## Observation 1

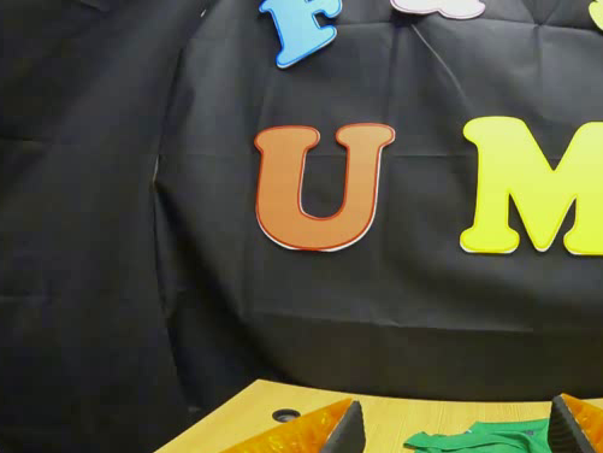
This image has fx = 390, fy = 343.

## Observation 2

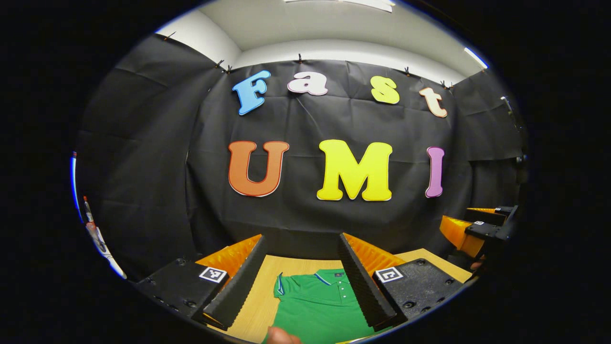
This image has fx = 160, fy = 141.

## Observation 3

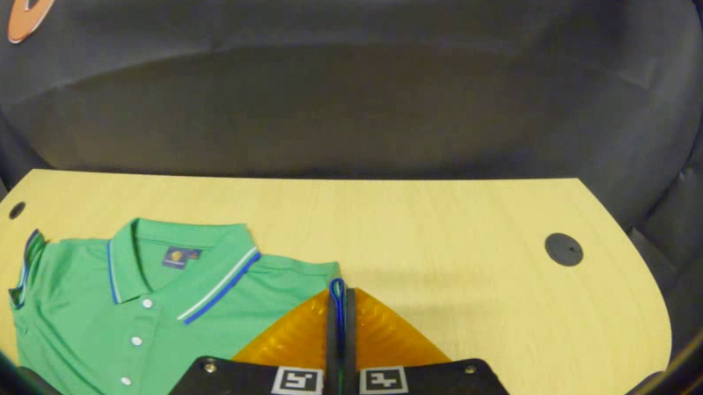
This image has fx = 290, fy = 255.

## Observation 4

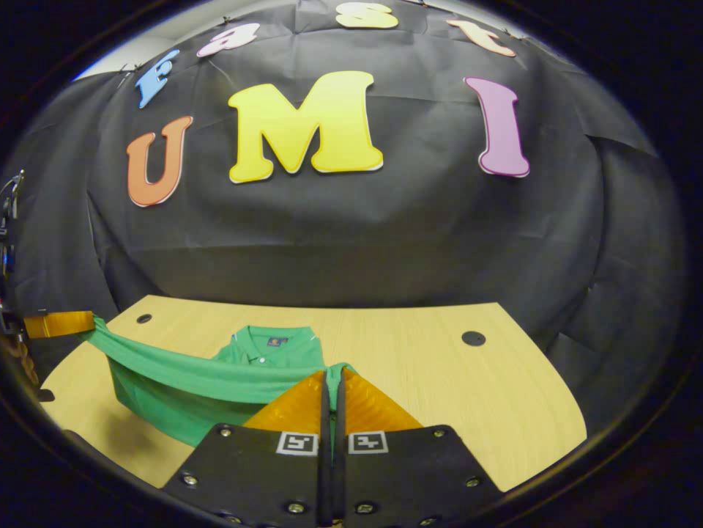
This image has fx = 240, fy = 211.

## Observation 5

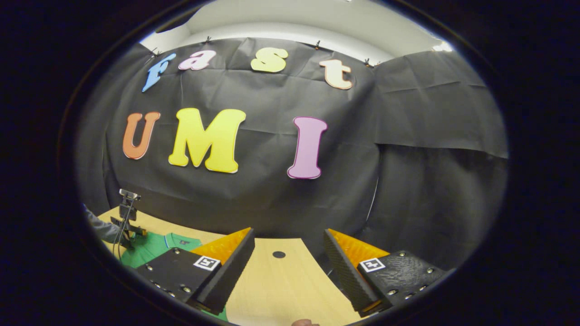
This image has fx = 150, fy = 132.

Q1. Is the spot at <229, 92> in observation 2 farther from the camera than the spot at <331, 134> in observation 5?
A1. yes

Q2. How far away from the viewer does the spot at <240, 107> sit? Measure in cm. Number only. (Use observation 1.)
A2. 89.8

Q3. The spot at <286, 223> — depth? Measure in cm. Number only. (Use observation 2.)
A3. 62.4

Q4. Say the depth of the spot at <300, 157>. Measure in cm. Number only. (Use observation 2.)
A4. 66.9

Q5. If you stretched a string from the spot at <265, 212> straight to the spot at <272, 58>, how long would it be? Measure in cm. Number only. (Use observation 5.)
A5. 95.8

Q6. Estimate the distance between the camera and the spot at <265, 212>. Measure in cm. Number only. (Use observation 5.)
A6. 61.9

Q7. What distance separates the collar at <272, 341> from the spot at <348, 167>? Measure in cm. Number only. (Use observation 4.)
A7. 43.0

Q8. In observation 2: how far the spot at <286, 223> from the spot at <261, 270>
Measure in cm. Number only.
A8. 25.5

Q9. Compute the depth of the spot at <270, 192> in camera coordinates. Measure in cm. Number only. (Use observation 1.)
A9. 82.6

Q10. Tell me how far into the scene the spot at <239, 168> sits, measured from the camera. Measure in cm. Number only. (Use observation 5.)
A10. 58.3

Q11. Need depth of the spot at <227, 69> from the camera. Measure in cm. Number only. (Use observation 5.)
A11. 56.9

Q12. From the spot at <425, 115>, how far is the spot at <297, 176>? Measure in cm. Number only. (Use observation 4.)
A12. 33.1

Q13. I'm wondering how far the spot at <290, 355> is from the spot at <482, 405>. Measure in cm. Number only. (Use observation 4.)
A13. 34.3

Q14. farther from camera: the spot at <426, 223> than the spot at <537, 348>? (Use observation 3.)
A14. yes

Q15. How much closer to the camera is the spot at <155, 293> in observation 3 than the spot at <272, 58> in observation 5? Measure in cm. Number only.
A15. 42.6

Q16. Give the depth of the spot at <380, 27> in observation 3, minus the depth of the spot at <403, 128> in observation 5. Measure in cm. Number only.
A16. -35.6

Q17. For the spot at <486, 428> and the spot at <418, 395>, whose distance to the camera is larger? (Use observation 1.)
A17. spot at <418, 395>

